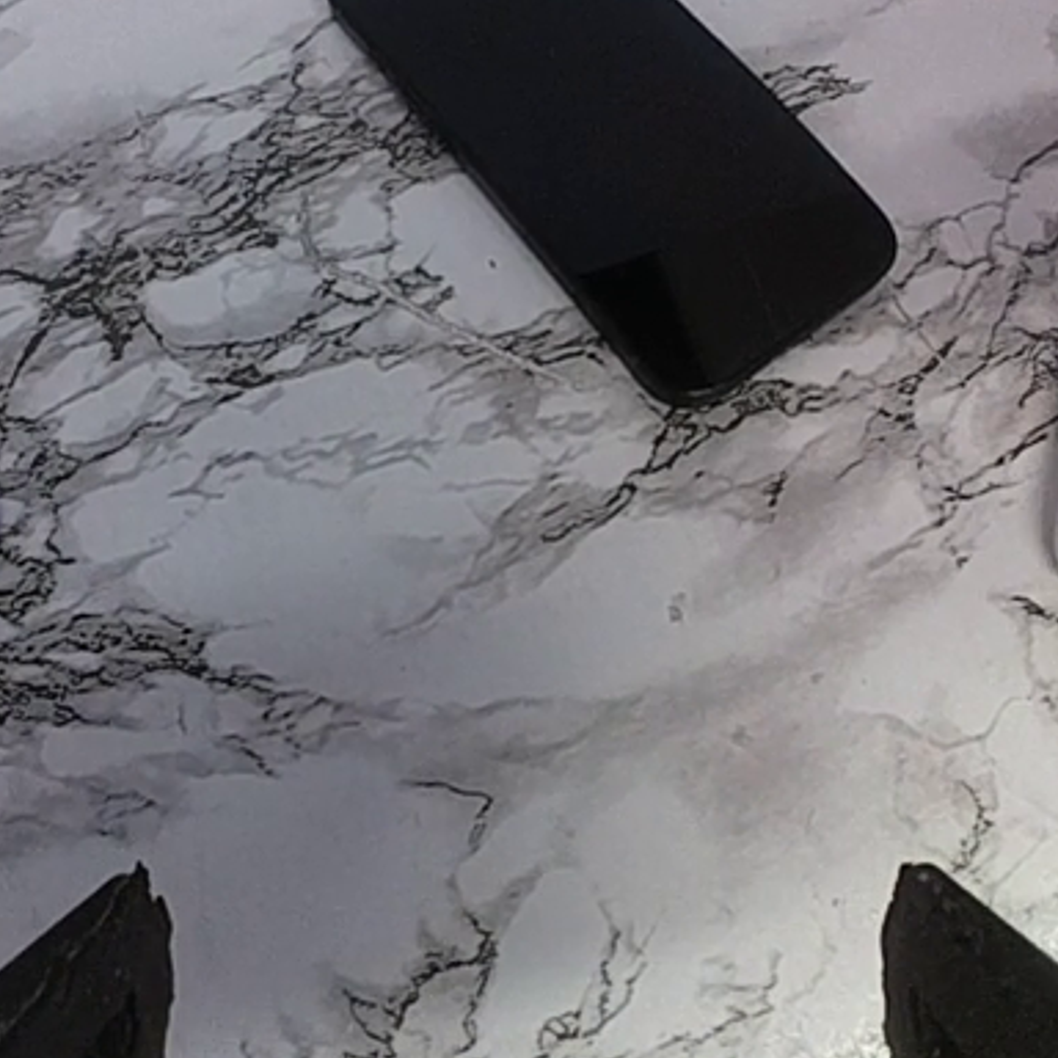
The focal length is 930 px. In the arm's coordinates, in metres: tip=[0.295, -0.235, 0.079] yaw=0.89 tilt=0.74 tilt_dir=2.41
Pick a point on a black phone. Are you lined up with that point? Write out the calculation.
Black phone: pixel (679, 199)
Going straight down, the gripper lands at: (511, 857)
Offset right in the image ≈ 0.038 m
Offset up in the image ≈ 0.134 m
Image right, in the arm's axes = (cos(yaw), sin(yaw)) = (cos(0.89), sin(0.89)) = (0.629, 0.777)
Image up, in the arm's axes = (-sin(yaw), cos(yaw)) = (-0.777, 0.629)
Move = offset right × image right + offset up × image up = 0.038 × (0.629, 0.777) + 0.134 × (-0.777, 0.629) = (-0.080, 0.114) m
Target = tip + move = (0.295, -0.235) + (-0.080, 0.114) = (0.215, -0.121) m
Length of the move = √((-0.080)² + 0.114²) = 0.139 m
Lined up (within 0.02 m)? 0.139 ≥ 0.02, so no
